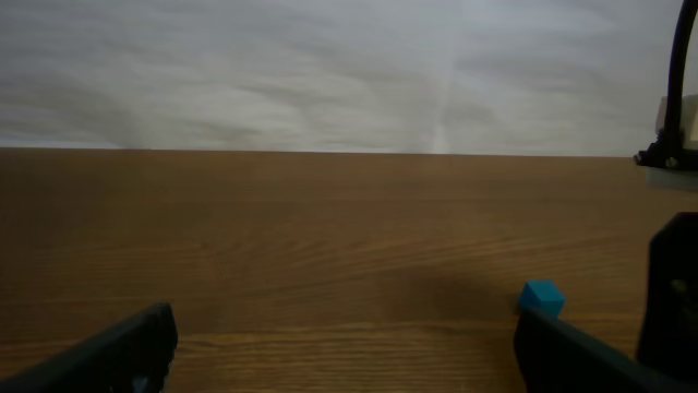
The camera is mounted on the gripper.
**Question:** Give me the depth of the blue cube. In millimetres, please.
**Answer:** About 323 mm

